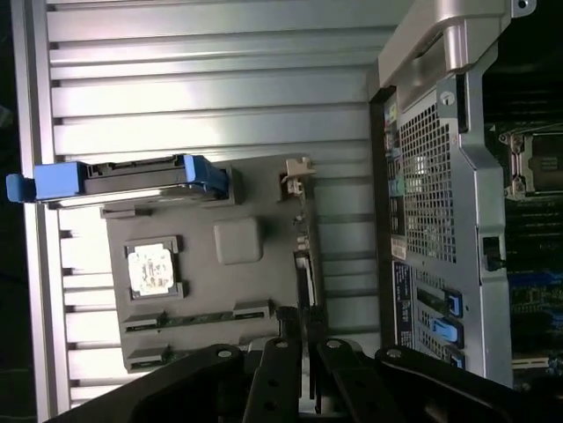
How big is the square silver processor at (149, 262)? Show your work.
True span ≈ 5.0 cm
Opposite edges: (148, 245), (153, 294)
Span in pixels = √((153 − 148)² + (294 − 245)²) = 49 px
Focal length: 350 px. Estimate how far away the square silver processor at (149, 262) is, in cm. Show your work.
Depth = focal length × true span / span in pixels = 350 × 5.0 / 49 = 35.7 cm
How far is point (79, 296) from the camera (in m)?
0.36
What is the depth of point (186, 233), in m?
0.35
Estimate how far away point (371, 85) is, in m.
0.34
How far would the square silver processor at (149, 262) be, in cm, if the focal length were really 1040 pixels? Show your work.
Depth = focal length × true span / span in pixels = 1040 × 5.0 / 49 = 106.1 cm
